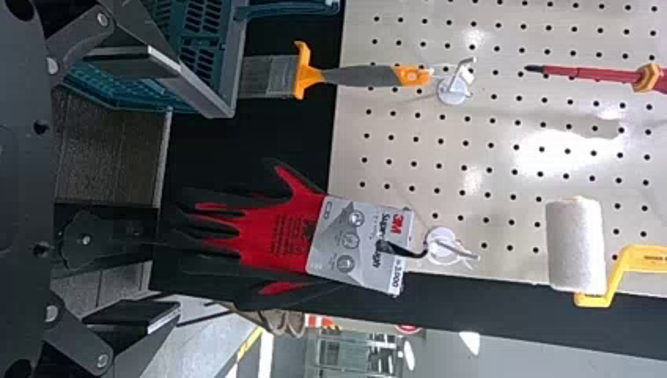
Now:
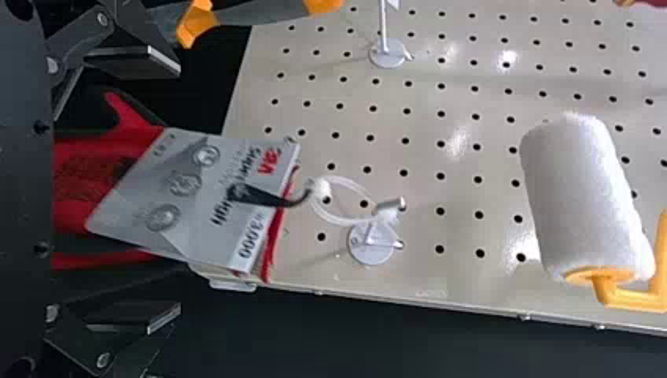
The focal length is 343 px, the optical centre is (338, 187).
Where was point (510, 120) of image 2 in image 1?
[541, 150]
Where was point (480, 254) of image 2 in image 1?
[510, 248]
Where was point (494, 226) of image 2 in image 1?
[521, 229]
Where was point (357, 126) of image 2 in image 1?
[429, 156]
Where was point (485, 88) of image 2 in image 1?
[525, 122]
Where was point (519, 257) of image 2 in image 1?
[535, 250]
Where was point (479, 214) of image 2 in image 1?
[511, 222]
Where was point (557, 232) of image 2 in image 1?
[559, 269]
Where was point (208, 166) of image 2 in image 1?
[359, 226]
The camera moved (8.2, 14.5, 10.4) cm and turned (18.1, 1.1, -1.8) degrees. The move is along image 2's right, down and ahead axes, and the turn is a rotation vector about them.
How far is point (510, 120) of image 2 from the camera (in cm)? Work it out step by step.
Same point in image 1: (541, 150)
Lens distortion: small
With the camera's turn undone = (541, 150) rotated by (-18.1, -1.1, 1.8) degrees = (535, 266)
Disparity in y = 266 - 120 = 146 px
Pixels from centre = 266 - 187 = 79 px
Depth = (focal length * move down - pixels from centre * move ahead) / disparity = (343 * 14.5 - 79 * 10.4) / 146 = (4973.5 - 821.6) / 146 = 4151.9 / 146 = 28.4 cm
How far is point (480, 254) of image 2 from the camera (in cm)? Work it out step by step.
Same point in image 1: (510, 248)
Lens distortion: small
With the camera's turn undone = (510, 248) rotated by (-18.1, -1.1, 1.8) degrees = (518, 376)
Disparity in y = 376 - 254 = 122 px
Pixels from centre = 376 - 187 = 189 px
Depth = (focal length * move down - pixels from centre * move ahead) / disparity = (343 * 14.5 - 189 * 10.4) / 122 = (4973.5 - 1965.6) / 122 = 3007.9 / 122 = 24.7 cm
